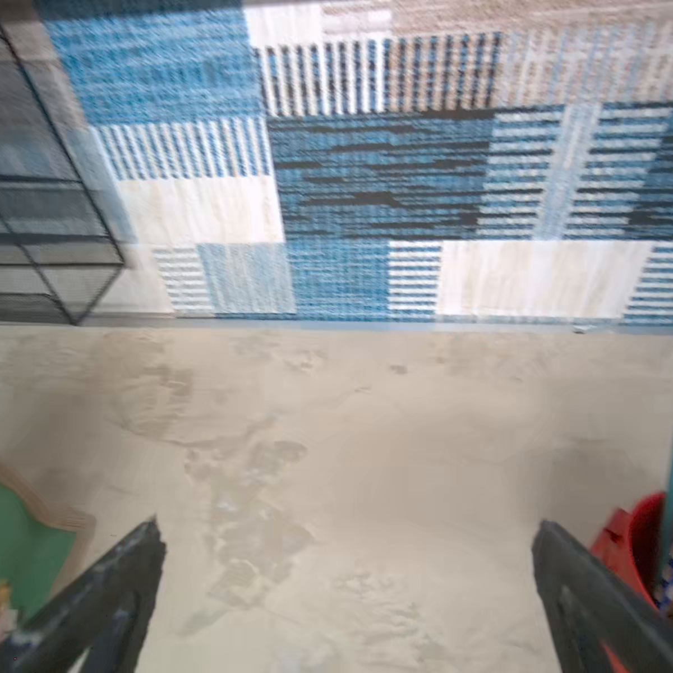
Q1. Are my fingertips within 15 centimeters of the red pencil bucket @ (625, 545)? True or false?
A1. false

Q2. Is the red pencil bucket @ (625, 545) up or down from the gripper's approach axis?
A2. down

